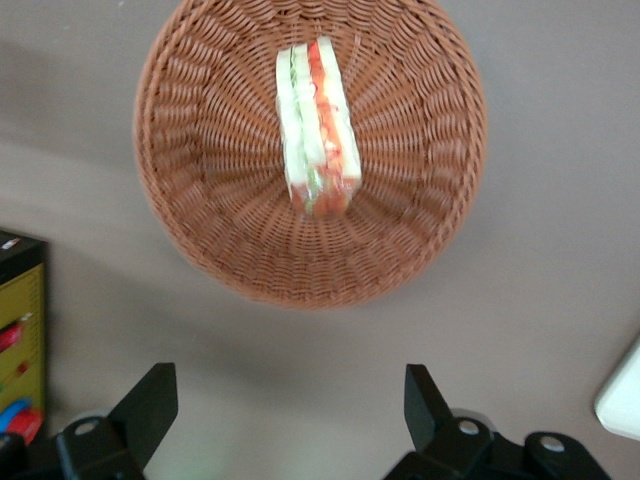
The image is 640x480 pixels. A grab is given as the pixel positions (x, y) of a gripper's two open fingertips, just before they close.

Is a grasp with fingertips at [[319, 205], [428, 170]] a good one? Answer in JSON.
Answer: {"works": false, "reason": "finger_hits_object"}

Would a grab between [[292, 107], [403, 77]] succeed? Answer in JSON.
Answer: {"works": false, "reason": "finger_hits_object"}

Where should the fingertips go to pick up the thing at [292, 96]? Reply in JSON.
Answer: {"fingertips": [[266, 126], [375, 179]]}

